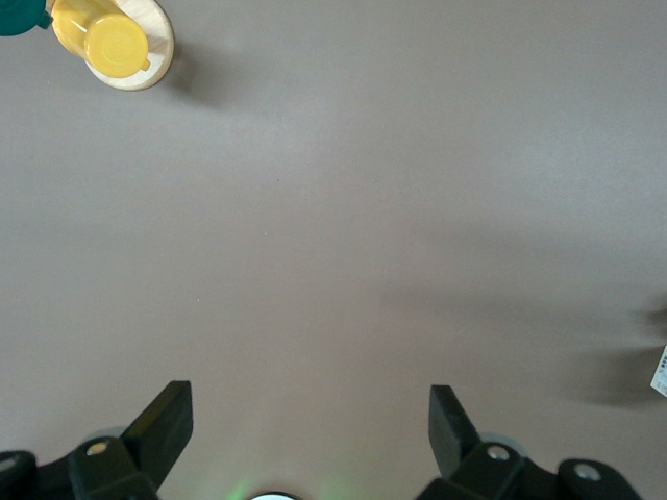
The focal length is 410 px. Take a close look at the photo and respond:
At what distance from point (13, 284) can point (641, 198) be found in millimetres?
967

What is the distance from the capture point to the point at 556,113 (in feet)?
1.78

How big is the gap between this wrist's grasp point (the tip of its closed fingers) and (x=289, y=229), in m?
0.45

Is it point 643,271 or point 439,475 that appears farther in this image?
point 439,475

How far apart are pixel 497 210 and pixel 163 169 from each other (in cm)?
49.2

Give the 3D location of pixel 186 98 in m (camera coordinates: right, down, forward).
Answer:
(-0.215, -0.223, 0.572)

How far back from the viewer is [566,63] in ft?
1.74

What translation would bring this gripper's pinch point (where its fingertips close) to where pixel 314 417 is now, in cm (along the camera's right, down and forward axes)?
(-2.7, 20.7, 50.3)

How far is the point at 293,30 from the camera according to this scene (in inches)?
21.38

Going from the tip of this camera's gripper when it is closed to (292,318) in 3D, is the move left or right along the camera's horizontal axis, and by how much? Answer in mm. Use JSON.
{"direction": "left", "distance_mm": 59}

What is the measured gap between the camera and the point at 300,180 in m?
0.59

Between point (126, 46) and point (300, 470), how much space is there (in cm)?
67.0

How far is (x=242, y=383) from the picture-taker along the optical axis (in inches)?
26.12

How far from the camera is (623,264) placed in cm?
58.0

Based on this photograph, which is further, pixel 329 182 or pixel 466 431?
pixel 329 182

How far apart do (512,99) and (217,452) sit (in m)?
0.73

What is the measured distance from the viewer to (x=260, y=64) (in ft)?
1.82

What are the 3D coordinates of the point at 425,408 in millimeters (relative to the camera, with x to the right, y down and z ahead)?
(144, 250, 651)

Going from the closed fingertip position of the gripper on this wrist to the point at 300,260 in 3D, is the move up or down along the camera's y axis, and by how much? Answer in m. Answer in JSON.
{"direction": "up", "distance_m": 0.053}

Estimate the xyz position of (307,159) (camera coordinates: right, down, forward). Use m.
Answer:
(-0.041, -0.136, 0.579)

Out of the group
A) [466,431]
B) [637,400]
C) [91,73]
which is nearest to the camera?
[466,431]

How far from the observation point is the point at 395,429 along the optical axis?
663mm

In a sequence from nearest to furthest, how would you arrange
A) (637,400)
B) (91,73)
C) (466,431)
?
1. (466,431)
2. (91,73)
3. (637,400)

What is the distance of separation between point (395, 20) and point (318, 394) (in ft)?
1.85

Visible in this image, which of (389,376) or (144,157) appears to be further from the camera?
(389,376)

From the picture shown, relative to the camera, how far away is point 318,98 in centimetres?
56.0

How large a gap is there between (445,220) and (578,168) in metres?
0.19
